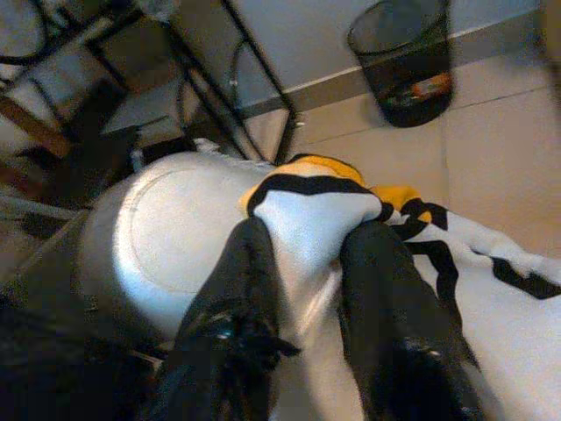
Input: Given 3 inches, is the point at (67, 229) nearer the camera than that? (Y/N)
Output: N
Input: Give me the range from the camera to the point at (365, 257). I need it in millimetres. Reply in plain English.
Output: From the lens, the point at (365, 257) is about 76 millimetres away.
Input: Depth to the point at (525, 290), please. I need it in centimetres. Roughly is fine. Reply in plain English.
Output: The distance from the camera to the point at (525, 290) is 11 centimetres.
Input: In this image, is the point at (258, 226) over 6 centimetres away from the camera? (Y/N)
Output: Y
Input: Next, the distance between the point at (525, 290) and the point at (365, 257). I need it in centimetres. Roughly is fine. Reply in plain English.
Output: The Euclidean distance from the point at (525, 290) to the point at (365, 257) measures 7 centimetres.
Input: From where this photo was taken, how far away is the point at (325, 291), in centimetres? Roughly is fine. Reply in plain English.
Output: Relative to the camera, the point at (325, 291) sits at a depth of 8 centimetres.
